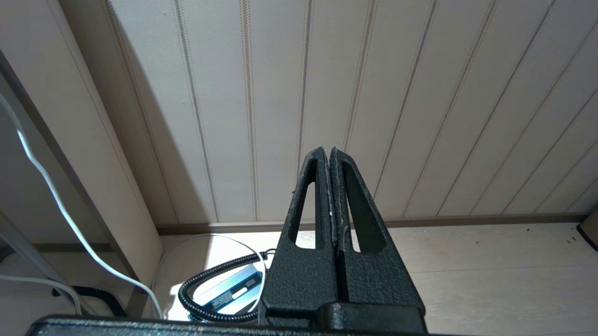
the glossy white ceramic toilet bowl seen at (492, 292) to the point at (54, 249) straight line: not in view
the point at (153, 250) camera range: 84.7 cm
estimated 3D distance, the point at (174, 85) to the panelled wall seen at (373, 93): 44.0 cm
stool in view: no
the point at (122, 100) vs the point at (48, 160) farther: the point at (122, 100)
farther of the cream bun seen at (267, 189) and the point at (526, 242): no cream bun in this image
